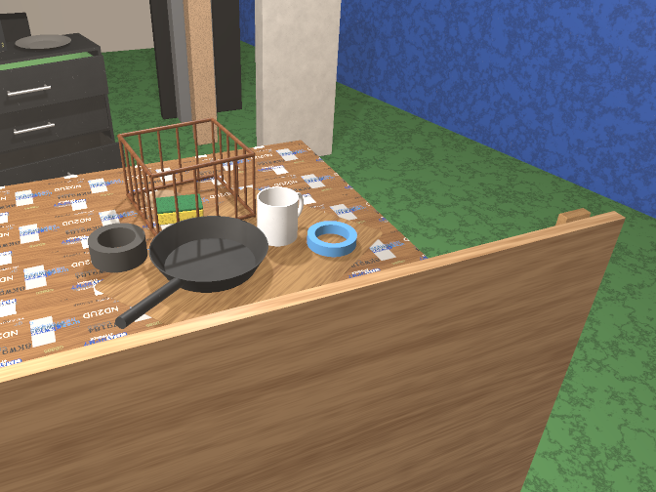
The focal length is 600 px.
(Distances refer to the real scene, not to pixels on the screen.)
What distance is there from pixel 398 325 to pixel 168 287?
50.3 cm

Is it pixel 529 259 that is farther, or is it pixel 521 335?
pixel 521 335

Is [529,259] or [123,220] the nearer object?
[529,259]

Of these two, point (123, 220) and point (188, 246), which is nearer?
point (188, 246)

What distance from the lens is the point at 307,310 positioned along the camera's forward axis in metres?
0.661

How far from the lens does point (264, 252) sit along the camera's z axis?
3.984 ft

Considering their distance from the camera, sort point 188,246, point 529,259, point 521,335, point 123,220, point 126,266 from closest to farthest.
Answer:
1. point 529,259
2. point 521,335
3. point 126,266
4. point 188,246
5. point 123,220

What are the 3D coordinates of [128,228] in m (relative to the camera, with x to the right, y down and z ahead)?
(-0.419, -0.036, 1.238)

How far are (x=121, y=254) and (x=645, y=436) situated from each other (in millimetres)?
1733

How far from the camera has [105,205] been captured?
140.5 centimetres

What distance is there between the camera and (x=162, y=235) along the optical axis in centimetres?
124.0

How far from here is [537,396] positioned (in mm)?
1012

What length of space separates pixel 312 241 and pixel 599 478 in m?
1.219

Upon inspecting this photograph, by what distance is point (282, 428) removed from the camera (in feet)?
2.462

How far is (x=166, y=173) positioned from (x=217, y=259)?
204mm

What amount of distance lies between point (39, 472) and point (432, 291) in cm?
48.2

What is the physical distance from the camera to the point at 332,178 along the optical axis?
62.30 inches

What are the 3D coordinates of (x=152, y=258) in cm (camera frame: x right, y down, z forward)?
(-34.6, 2.4, 116.7)

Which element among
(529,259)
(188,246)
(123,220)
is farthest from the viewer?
(123,220)

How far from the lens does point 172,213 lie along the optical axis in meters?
1.336

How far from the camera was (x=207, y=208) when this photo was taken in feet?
4.654

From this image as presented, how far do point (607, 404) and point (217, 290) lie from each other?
5.063ft

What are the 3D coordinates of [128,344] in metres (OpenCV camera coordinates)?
(-0.197, 0.097, 0.582)
